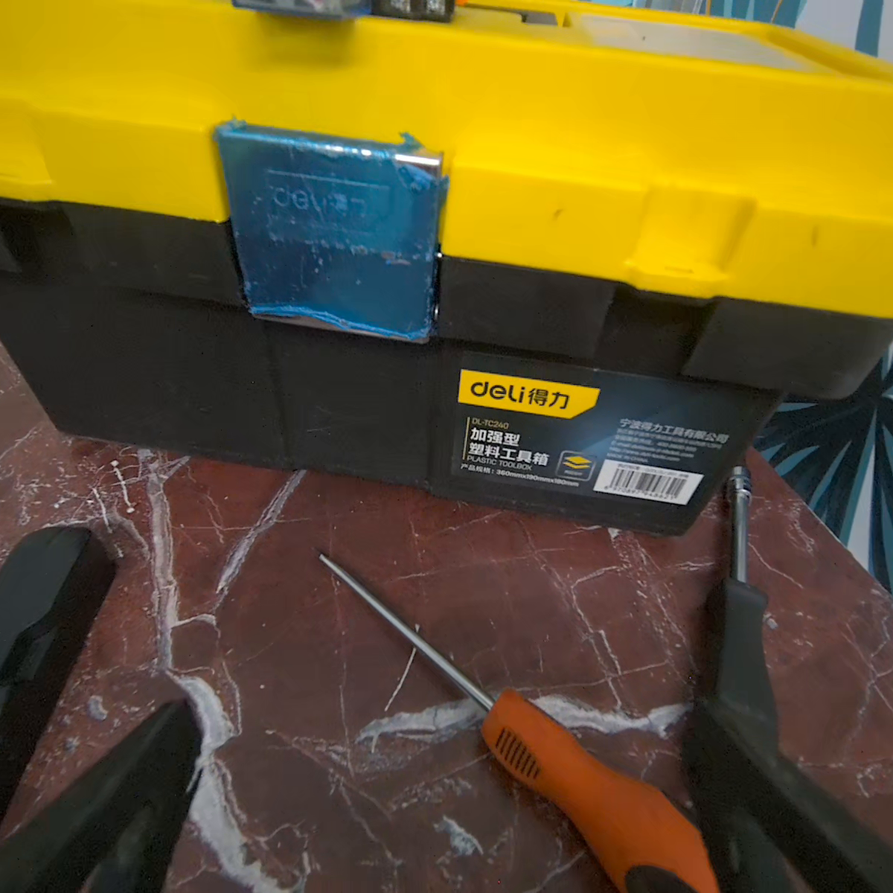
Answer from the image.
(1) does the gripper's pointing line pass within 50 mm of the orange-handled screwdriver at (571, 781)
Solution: no
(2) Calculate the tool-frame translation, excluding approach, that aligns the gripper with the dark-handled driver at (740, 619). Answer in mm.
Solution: Move the gripper 121 mm right and 64 mm down.
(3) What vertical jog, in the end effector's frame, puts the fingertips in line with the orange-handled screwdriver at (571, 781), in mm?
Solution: It's 73 mm down in the gripper's frame.
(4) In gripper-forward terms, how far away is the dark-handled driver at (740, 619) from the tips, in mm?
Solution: It's 90 mm.
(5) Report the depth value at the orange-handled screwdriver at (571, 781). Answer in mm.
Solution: 159 mm or so.
